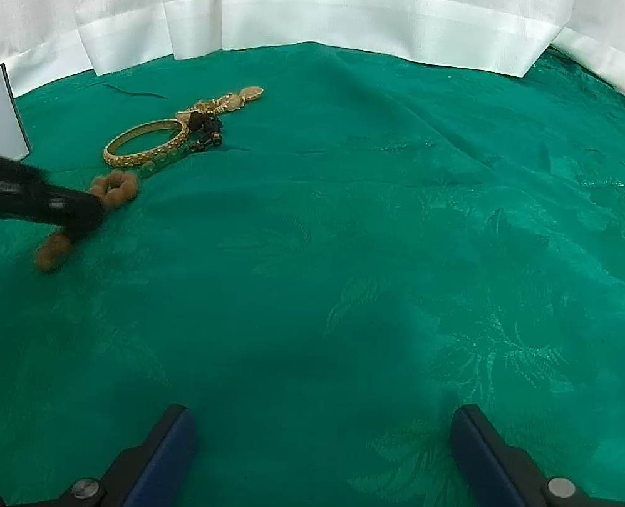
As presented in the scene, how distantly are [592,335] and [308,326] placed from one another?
0.119 metres

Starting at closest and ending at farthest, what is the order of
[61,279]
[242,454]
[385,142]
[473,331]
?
[242,454] → [473,331] → [61,279] → [385,142]

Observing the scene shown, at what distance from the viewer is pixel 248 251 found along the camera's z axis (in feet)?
0.547

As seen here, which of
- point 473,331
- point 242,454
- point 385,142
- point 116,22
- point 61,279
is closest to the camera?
point 242,454

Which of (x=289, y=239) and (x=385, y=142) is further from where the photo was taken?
(x=385, y=142)

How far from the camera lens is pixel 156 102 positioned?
0.343m

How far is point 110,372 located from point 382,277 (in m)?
0.112

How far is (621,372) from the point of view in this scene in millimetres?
112

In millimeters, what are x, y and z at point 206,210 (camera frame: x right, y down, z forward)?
(-54, -22, 192)

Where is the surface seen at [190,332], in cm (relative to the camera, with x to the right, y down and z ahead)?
(-4.5, 2.9, 13.5)

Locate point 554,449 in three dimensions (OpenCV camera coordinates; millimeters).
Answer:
(79, 61, 95)

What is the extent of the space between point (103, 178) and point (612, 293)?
0.291m

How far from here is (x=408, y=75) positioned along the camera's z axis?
371mm

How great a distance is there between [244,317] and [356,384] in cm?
4.8

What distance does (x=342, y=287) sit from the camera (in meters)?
0.149

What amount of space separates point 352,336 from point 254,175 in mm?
119

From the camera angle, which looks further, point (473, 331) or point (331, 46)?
point (331, 46)

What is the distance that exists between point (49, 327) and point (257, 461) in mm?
111

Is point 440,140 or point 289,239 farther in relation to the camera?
point 440,140

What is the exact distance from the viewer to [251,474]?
0.316ft

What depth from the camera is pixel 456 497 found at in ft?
0.290

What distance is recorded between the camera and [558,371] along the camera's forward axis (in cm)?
11.7

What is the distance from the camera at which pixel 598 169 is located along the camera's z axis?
0.235 m
